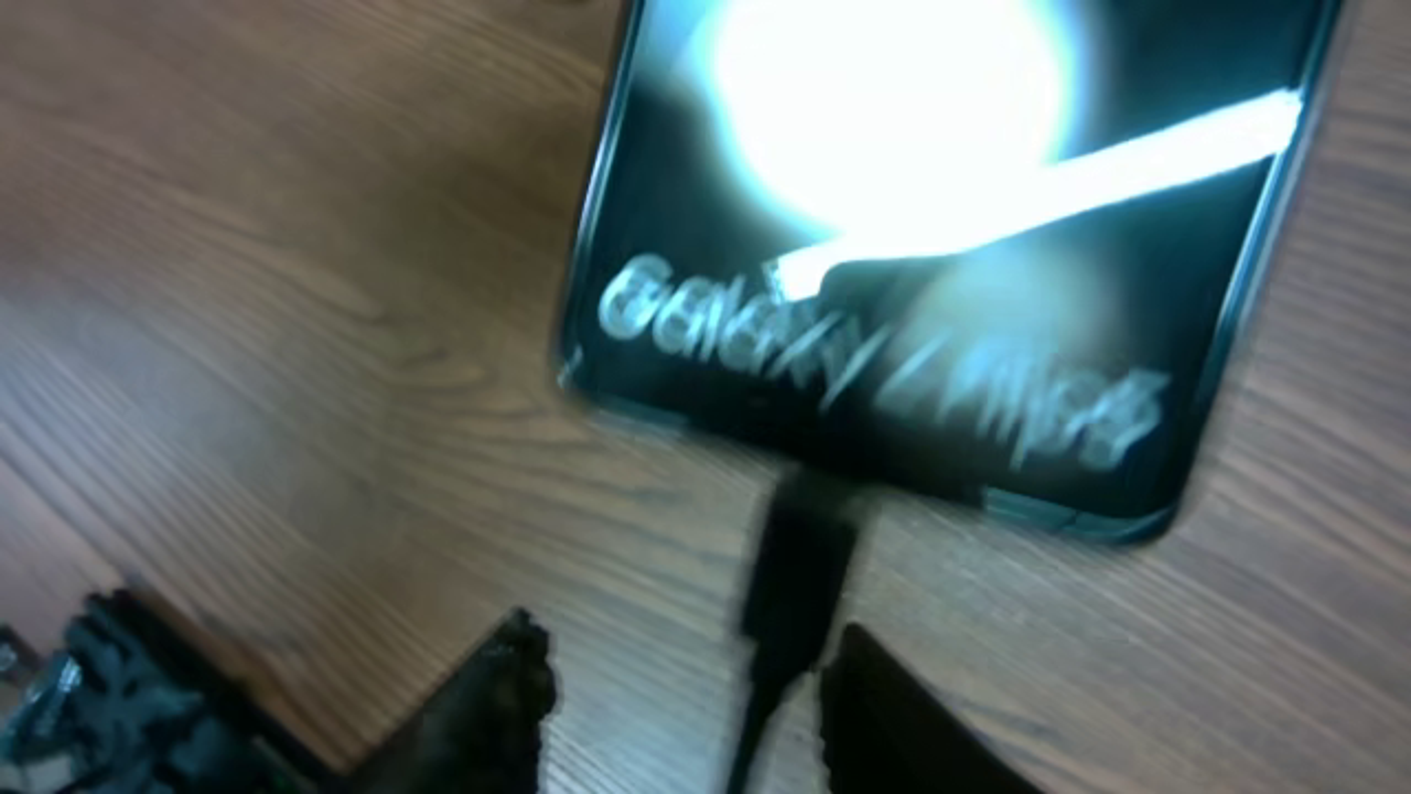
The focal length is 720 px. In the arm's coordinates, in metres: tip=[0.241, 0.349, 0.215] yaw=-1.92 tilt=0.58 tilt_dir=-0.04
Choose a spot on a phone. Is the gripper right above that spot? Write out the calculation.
Phone: pixel (938, 197)
Where the gripper would land: (802, 538)
Gap right in the picture ≈ 0.029 m
Gap up in the picture ≈ 0.051 m
Picture right, in the arm's axes = (cos(yaw), sin(yaw)) = (cos(-1.92), sin(-1.92)) = (-0.342, -0.940)
Picture up, in the arm's axes = (-sin(yaw), cos(yaw)) = (0.940, -0.342)
Move = gap right × picture right + gap up × picture up = 0.029 × (-0.342, -0.940) + 0.051 × (0.940, -0.342) = (0.038, -0.045) m
New position = tip + move = (0.241, 0.349) + (0.038, -0.045) = (0.279, 0.304) m
Length of the move = √(0.038² + (-0.045)²) = 0.059 m
Lined up (within 0.02 m)? 0.059 ≥ 0.02, so no
